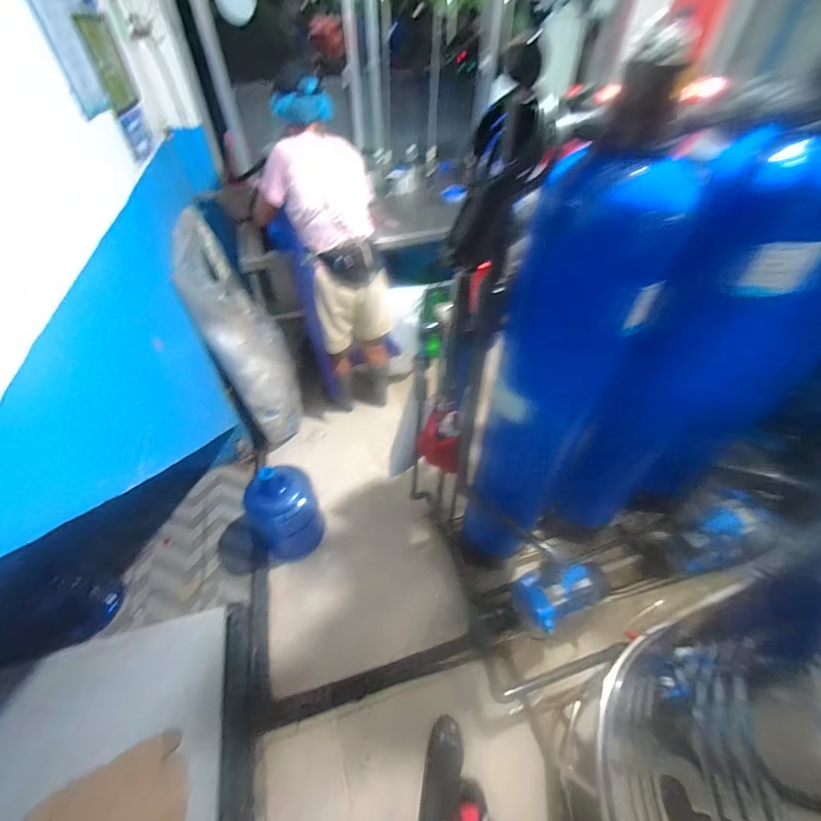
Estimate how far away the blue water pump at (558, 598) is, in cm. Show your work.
Endpoints: (519, 615), (596, 567)
True size ≈ 29.1 cm
Size in the image = √((596 - 519)² + (615 - 567)²) = 91 px
Focal length ≈ 380 px
Distance from the camera = focal length · true size / size in the image = 380 · 29.1 / 91 = 121.5 cm
